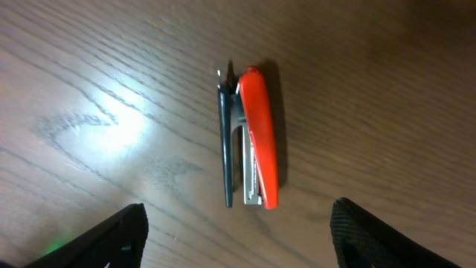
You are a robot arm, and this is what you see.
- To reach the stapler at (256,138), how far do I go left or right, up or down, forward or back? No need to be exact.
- 1 cm right, then 0 cm up, then 7 cm forward
